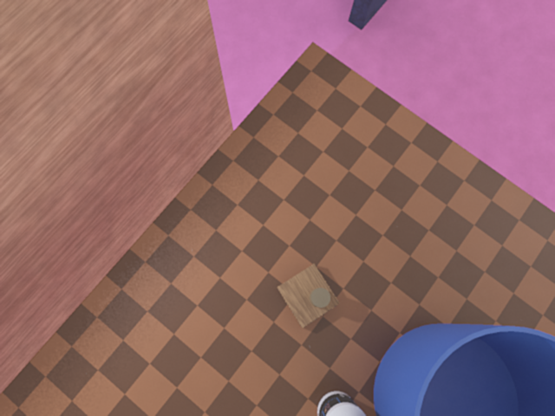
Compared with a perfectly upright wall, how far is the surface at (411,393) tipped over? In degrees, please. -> 1
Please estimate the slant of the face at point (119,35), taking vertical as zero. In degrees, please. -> 0
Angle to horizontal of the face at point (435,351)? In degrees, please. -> 89
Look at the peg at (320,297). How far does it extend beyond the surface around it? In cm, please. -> 2.5
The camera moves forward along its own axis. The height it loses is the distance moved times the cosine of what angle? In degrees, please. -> 13
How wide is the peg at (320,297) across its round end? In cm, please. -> 2.6
